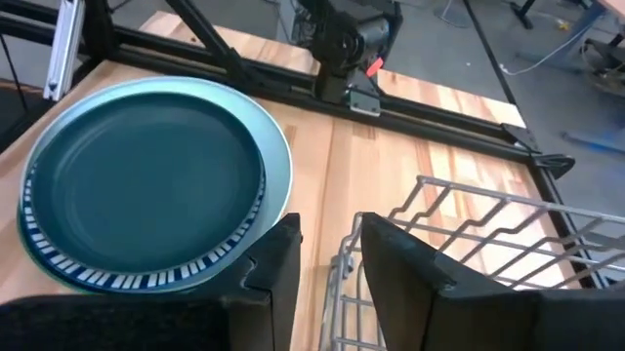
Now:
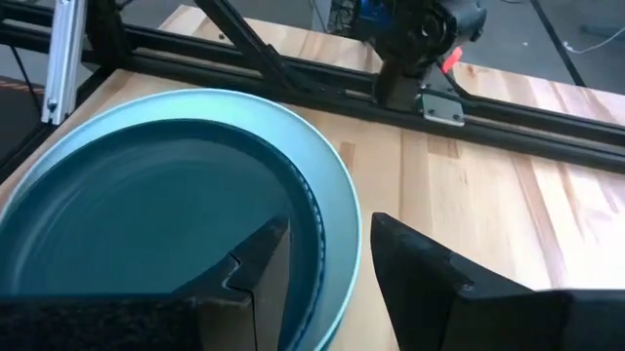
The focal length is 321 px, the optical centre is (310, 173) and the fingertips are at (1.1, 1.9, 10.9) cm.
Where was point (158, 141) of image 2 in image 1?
[149, 109]
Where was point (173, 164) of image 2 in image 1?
[159, 125]
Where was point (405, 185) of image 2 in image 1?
[332, 157]
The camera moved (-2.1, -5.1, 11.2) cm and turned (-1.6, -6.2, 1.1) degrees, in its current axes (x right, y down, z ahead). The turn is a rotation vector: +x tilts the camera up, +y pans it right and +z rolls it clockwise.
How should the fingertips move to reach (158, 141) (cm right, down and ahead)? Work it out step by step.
Same point in image 1: (149, 109)
Lens distortion: small
Without the rotation = (149, 109) rotated by (1.6, 6.2, -1.1) degrees = (188, 105)
Shift in y = 105 − 141 = -36 px
Pixels from centre = 105 − 173 = -68 px
Depth = (focal length × move down − pixels from centre × move ahead) / shift = (321 × (-5.1) − (-68) × 11.2) / (-36) = (-1637.1 − (-761.6)) / (-36) = -875.5 / (-36) = 24.3 cm
Right of the camera = (x − centre x) × depth / focal length = (158 − 310) × 24.3 / 321 = -11.5 cm
Down from the camera = (y − centre y) × depth / focal length = (141 − 173) × 24.3 / 321 = -2.4 cm
Offset = (right, down, depth) − fingertips = (-11.5, -2.4, 24.3) − (1.1, 1.9, 10.9) = (-12.6, -4.3, 13.4) cm
Would the fingertips close on that exact spot? no
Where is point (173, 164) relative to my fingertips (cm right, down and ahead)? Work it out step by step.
Same point in image 1: (159, 125)
Lens distortion: small
Without the rotation = (159, 125) rotated by (1.6, 6.2, -1.1) degrees = (198, 121)
Shift in y = 121 − 164 = -43 px
Pixels from centre = 121 − 173 = -52 px
Depth = (focal length × move down − pixels from centre × move ahead) / shift = (321 × (-5.1) − (-52) × 11.2) / (-43) = (-1637.1 − (-582.4)) / (-43) = -1054.7 / (-43) = 24.5 cm
Right of the camera = (x − centre x) × depth / focal length = (173 − 310) × 24.5 / 321 = -10.5 cm
Down from the camera = (y − centre y) × depth / focal length = (164 − 173) × 24.5 / 321 = -0.7 cm
Offset = (right, down, depth) − fingertips = (-10.5, -0.7, 24.5) − (1.1, 1.9, 10.9) = (-11.6, -2.6, 13.6) cm
Would the fingertips close on that exact spot? no
